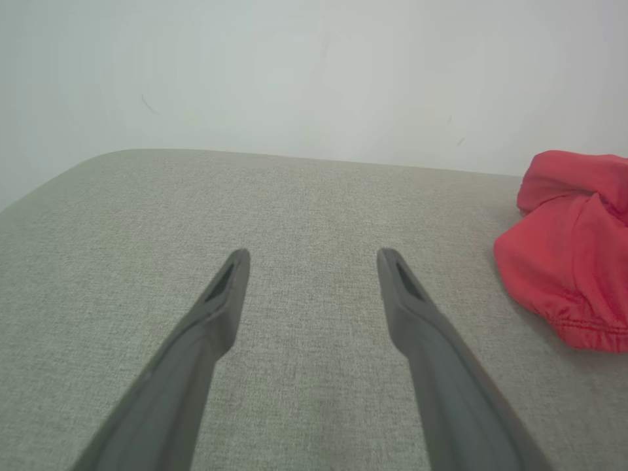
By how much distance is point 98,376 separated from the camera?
0.168 m

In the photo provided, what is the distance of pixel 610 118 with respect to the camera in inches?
22.16

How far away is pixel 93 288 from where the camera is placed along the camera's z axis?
0.708 ft

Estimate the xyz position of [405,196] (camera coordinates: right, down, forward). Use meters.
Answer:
(0.100, -0.042, 0.348)

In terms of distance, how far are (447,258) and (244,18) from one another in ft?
1.640

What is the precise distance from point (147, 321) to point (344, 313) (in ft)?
0.420

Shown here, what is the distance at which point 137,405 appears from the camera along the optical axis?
5.6 centimetres

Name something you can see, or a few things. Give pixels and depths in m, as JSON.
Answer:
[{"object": "garment", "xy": [617, 254], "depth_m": 0.185}]

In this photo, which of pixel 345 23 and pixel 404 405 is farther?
pixel 345 23

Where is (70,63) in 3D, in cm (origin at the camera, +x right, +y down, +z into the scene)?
(-43.7, -30.9, 54.9)

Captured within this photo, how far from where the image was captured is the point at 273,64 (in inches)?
21.43

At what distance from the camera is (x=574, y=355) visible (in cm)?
19.4

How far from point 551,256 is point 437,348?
0.675 ft

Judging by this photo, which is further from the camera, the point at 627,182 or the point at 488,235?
the point at 488,235

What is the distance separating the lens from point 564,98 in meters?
0.553

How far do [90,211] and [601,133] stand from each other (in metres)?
0.821

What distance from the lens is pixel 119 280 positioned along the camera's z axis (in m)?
0.223

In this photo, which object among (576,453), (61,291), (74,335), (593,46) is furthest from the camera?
(593,46)
